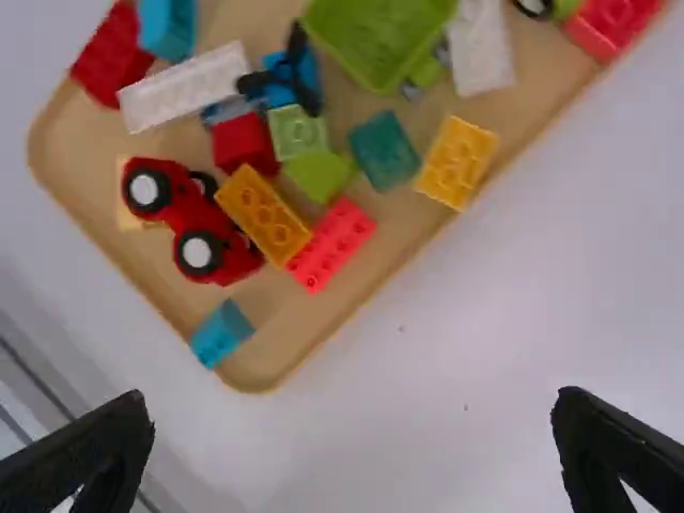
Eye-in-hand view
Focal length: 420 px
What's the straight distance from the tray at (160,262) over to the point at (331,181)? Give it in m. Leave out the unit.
0.15

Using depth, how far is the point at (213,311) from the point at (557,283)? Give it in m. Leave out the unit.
0.24

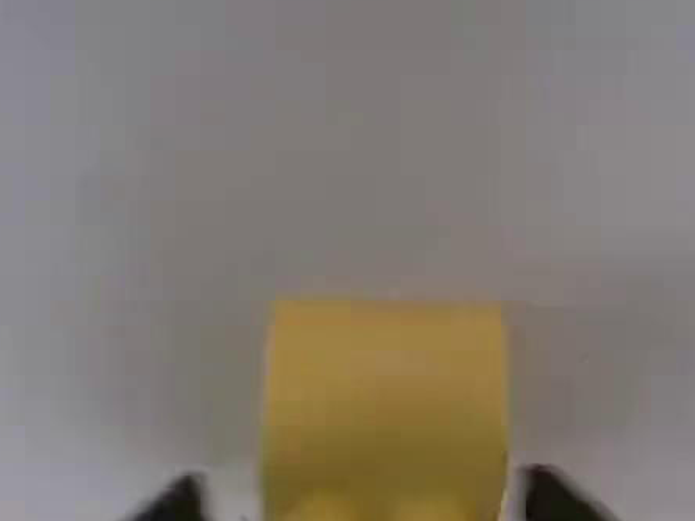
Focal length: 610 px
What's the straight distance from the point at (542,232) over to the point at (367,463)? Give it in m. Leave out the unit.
0.04

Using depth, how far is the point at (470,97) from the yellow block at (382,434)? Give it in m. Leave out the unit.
0.04

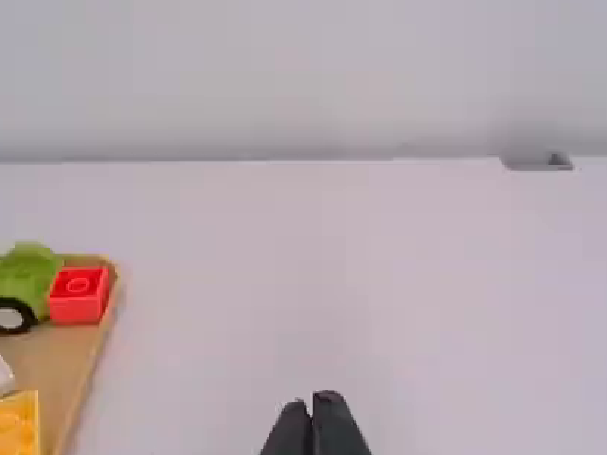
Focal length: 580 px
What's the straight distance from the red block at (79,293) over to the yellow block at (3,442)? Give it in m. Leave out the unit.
0.11

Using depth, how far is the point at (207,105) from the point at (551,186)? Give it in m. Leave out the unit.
0.34

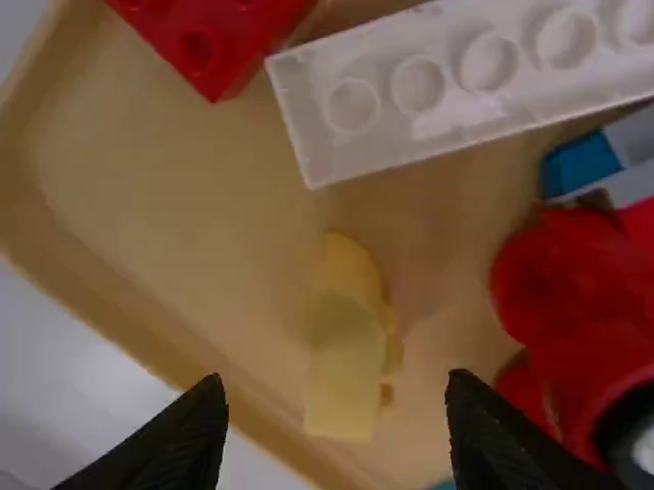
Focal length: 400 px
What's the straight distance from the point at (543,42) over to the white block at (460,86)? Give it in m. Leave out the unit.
0.02

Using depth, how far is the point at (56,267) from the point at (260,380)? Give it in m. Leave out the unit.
0.08

